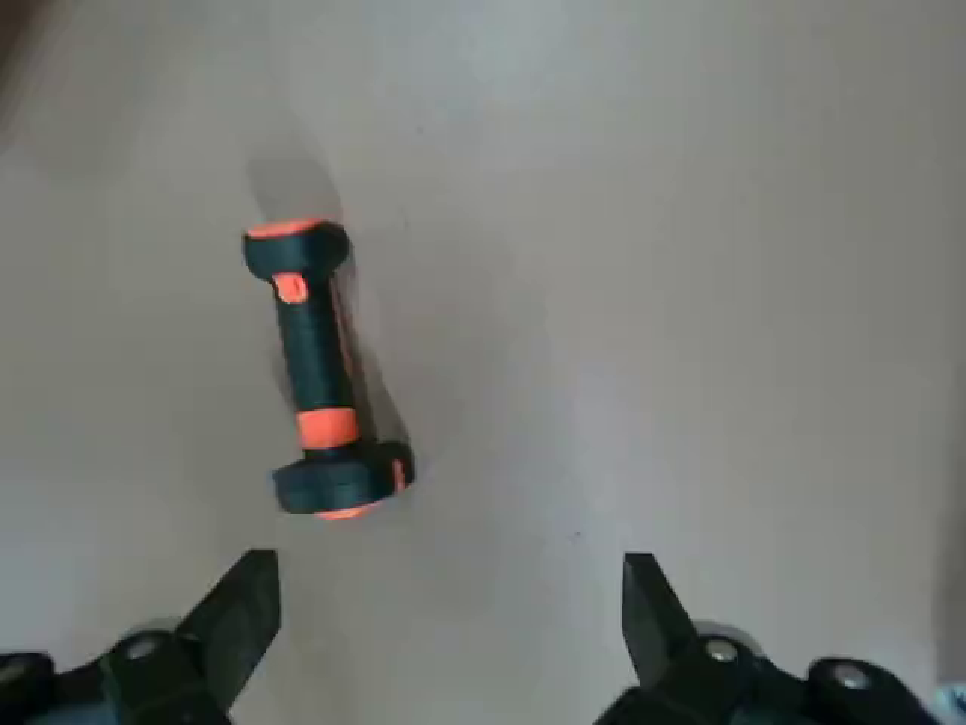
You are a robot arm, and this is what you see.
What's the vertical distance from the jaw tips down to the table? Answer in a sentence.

The tool tip's height over the table is 9.6 in.

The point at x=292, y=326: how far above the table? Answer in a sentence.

Measured up from the table, the point at x=292, y=326 is at 2.6 in.

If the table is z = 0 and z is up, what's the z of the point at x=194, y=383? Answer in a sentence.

Measured up from the table, the point at x=194, y=383 is at 0.0 in.

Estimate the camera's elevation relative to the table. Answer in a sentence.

The camera is 14.9 in above the table.

